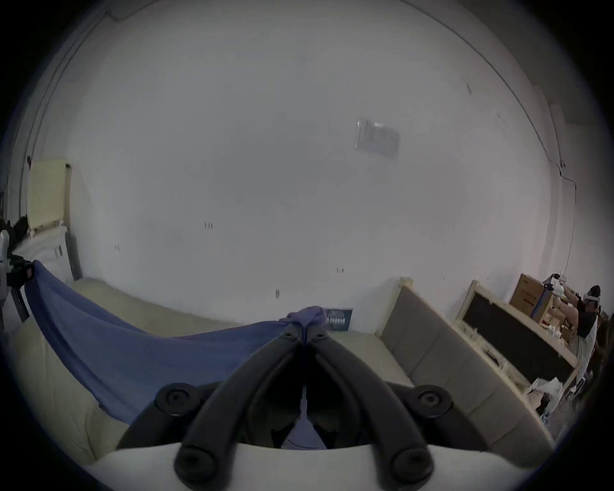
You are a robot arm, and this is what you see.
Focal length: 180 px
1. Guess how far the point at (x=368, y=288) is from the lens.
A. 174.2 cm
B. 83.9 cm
B
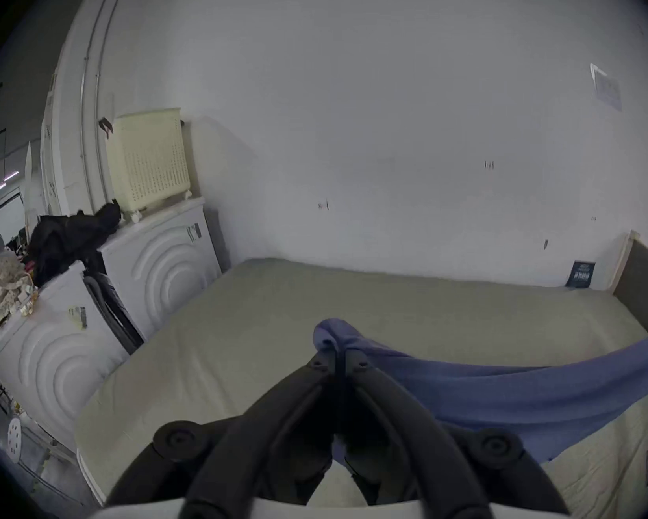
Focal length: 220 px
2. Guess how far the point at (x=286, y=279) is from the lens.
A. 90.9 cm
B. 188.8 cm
A
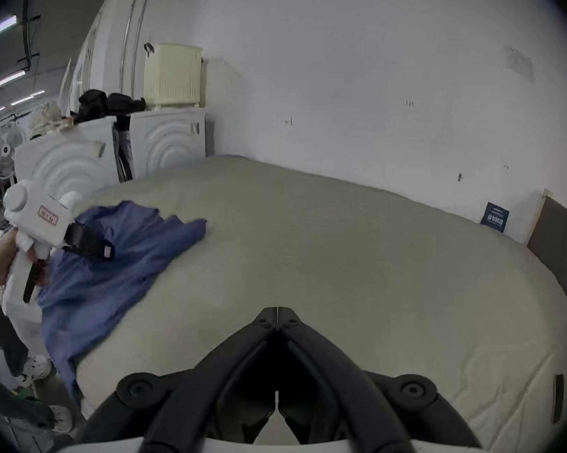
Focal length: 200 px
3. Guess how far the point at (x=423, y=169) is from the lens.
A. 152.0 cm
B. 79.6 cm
B
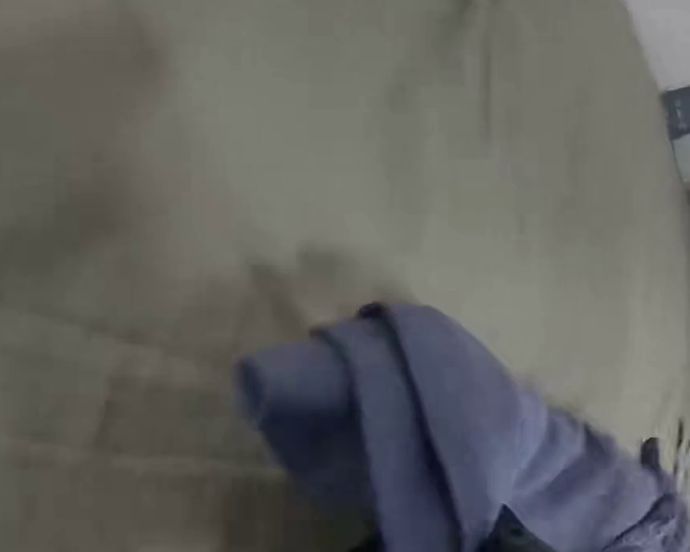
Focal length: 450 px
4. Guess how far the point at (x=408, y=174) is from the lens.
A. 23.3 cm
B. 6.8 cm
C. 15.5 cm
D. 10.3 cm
C
